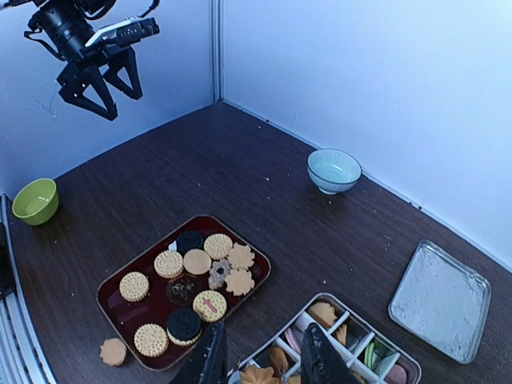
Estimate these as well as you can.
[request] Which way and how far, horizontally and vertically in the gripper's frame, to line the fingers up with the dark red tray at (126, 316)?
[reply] 196 mm to the left, then 214 mm down.
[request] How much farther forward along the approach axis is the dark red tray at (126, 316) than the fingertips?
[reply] 168 mm.
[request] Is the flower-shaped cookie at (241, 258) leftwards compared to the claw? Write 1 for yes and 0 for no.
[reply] 1
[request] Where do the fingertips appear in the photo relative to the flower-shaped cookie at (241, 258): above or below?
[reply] Below.
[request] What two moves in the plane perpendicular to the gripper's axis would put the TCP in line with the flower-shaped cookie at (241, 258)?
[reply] 32 mm to the left, then 172 mm down.
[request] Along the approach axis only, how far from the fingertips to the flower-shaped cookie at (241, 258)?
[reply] 270 mm.
